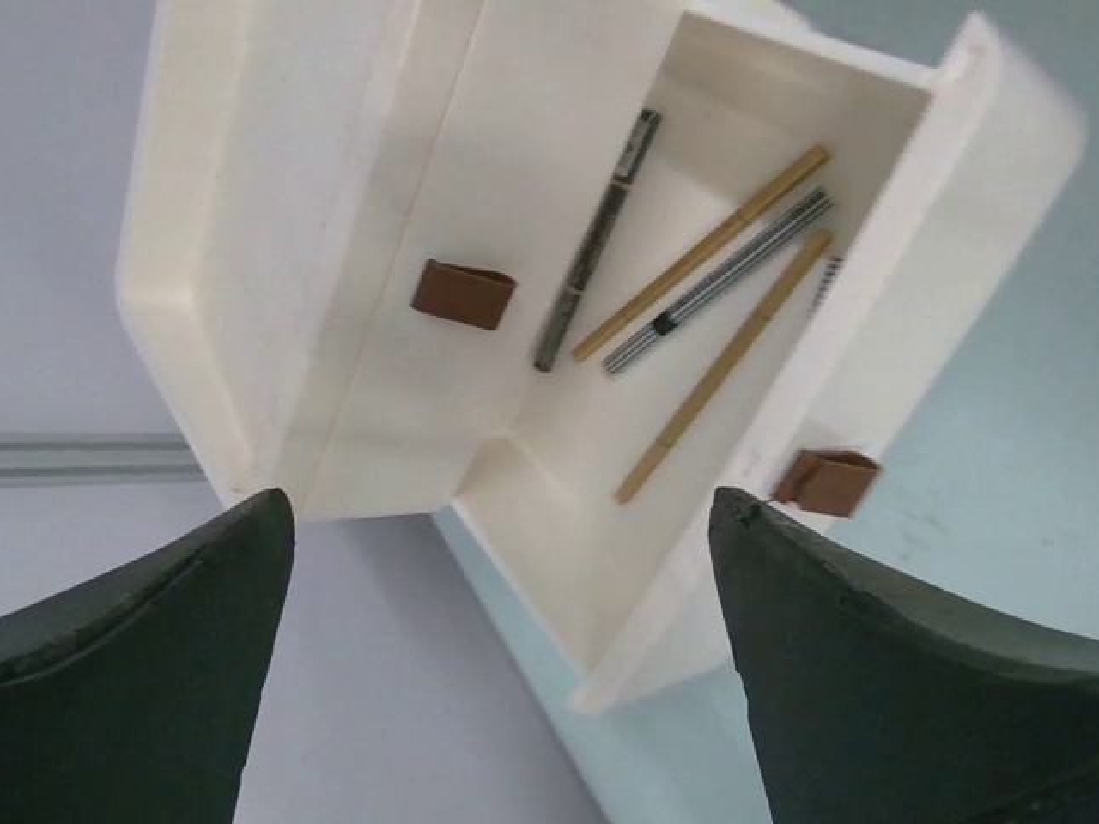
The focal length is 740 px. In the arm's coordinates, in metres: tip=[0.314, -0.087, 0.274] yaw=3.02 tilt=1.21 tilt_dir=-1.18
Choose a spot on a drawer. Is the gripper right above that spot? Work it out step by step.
Drawer: at (375, 136)
Spot straight below the gripper: (1001, 480)
Offset right in the picture ≈ -0.080 m
Offset up in the picture ≈ 0.110 m
Picture right, in the arm's axes = (cos(yaw), sin(yaw)) = (cos(3.02), sin(3.02)) = (-0.993, 0.121)
Picture up, in the arm's axes = (-sin(yaw), cos(yaw)) = (-0.121, -0.993)
Move = offset right * picture right + offset up * picture up = -0.080 * (-0.993, 0.121) + 0.110 * (-0.121, -0.993) = (0.066, -0.119) m
Target = tip + move = (0.314, -0.087) + (0.066, -0.119) = (0.380, -0.206) m
Distance to move = sqrt(0.066^2 + (-0.119)^2) = 0.136 m
Lined up (within 0.02 m)? 0.136 >= 0.02, so no
